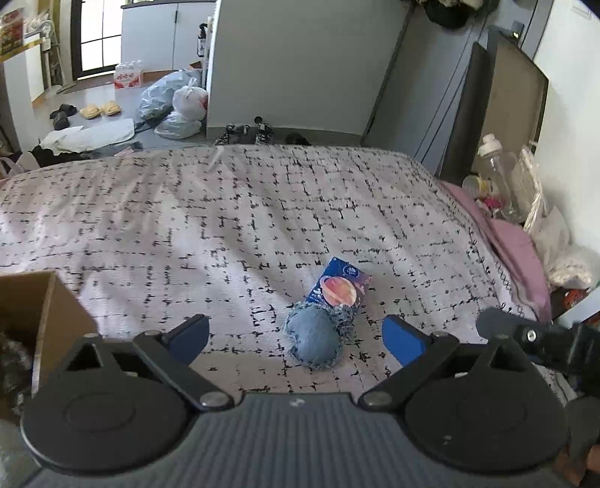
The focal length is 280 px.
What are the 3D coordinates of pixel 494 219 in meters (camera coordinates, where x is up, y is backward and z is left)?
(0.069, -0.482, -0.417)

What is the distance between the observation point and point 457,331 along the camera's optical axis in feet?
0.988

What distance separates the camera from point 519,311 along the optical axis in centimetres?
32.2

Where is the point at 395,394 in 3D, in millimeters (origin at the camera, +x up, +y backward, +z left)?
(-36, -61, -25)

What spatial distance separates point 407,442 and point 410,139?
141.8 cm

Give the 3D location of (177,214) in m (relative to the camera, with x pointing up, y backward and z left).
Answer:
(0.049, -0.336, 0.153)

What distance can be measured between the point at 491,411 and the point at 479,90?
2.351ft

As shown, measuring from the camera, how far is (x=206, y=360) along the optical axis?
0.223 m

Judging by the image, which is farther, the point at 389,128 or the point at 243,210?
the point at 389,128

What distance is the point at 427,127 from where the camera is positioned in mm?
1096

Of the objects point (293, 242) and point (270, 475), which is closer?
point (270, 475)

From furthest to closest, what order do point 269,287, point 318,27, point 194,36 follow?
point 194,36 → point 318,27 → point 269,287

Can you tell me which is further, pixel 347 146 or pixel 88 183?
pixel 347 146

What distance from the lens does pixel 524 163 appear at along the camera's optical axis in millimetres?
456

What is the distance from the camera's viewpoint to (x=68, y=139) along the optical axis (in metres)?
1.098

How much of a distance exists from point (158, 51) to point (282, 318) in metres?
2.481

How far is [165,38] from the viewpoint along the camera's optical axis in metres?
1.584

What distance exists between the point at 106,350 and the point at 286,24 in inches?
54.15

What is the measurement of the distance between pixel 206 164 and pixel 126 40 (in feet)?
7.505

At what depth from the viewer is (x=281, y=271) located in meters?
0.313

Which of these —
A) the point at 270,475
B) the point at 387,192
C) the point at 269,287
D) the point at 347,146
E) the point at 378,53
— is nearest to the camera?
the point at 270,475

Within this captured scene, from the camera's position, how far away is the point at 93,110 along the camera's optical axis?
1.313 meters

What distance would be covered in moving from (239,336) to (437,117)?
1.230m
